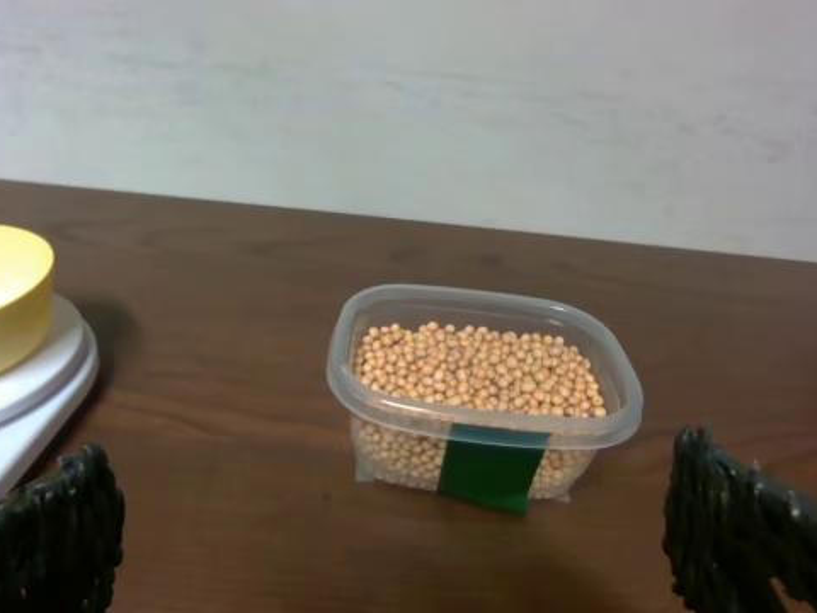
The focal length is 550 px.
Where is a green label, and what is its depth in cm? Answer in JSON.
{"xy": [485, 477], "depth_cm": 28.2}
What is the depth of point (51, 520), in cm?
7.9
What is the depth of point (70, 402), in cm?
30.9
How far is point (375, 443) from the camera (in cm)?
27.9
